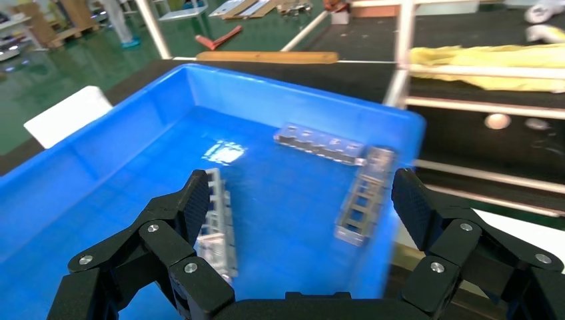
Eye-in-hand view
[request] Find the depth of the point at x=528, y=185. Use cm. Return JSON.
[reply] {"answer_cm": 107.7}
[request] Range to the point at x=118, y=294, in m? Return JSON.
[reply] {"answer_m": 0.099}
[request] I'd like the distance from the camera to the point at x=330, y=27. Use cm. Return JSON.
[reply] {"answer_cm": 142.4}
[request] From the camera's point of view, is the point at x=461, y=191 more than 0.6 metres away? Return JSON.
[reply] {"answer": true}
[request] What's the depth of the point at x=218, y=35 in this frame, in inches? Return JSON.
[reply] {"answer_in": 154.7}
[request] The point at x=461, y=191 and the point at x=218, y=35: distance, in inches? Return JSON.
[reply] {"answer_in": 145.2}
